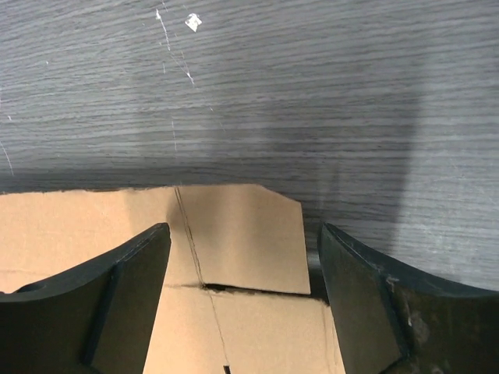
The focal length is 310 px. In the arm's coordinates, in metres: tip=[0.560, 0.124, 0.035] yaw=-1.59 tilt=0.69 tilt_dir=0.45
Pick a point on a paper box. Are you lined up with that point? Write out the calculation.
Paper box: pixel (236, 315)
Spot straight below the gripper: (249, 218)
Offset right in the image ≈ -0.007 m
Offset up in the image ≈ -0.060 m
Image right, in the arm's axes = (cos(yaw), sin(yaw)) = (cos(-1.59), sin(-1.59)) = (-0.019, -1.000)
Image up, in the arm's axes = (-sin(yaw), cos(yaw)) = (1.000, -0.019)
Move = offset right × image right + offset up × image up = -0.007 × (-0.019, -1.000) + (-0.060) × (1.000, -0.019) = (-0.060, 0.008) m
Goal = tip + move = (0.560, 0.124) + (-0.060, 0.008) = (0.500, 0.132) m
Distance to move = √((-0.060)² + 0.008²) = 0.061 m
Lined up (within 0.02 m)? 0.061 ≥ 0.02, so no
